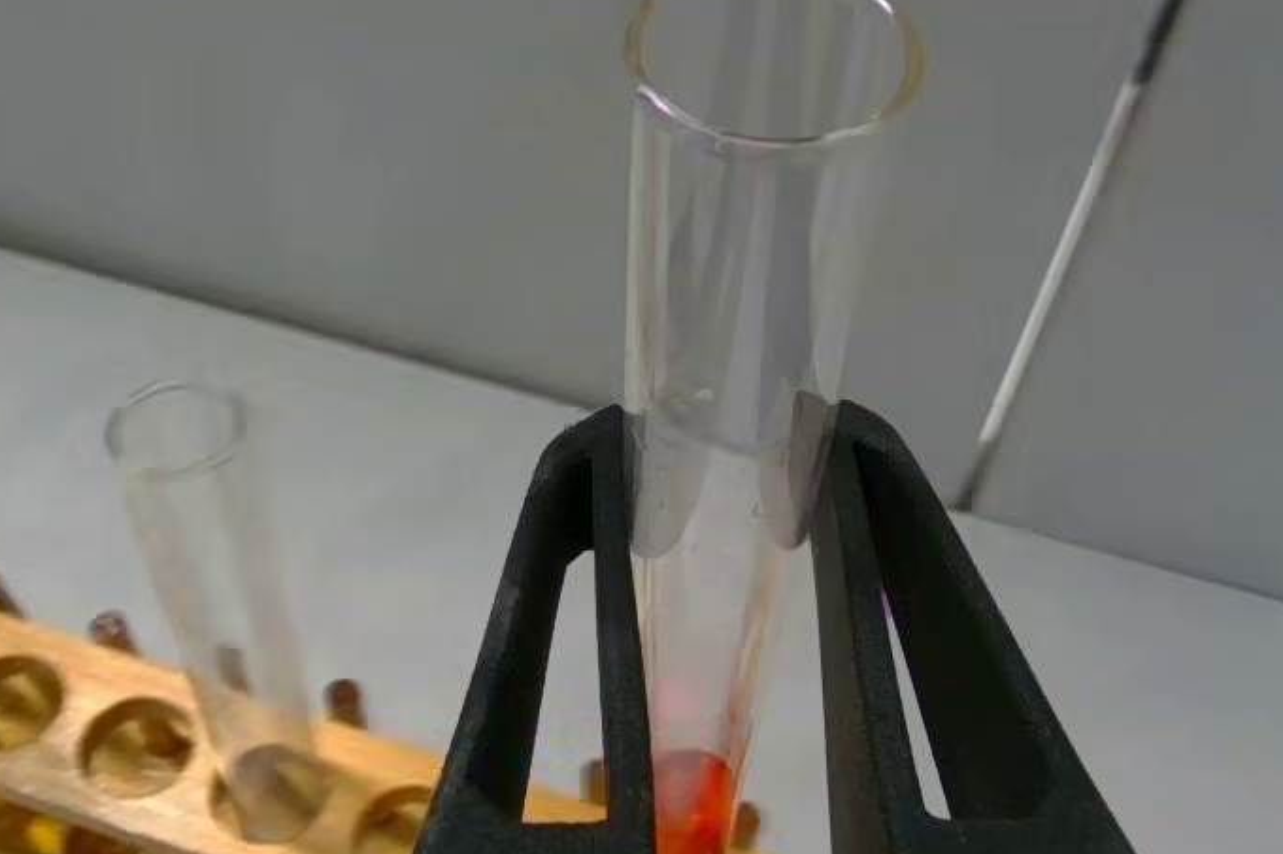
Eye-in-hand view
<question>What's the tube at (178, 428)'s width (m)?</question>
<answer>Roughly 0.016 m.</answer>
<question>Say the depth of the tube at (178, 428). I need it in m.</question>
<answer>Roughly 0.162 m.</answer>
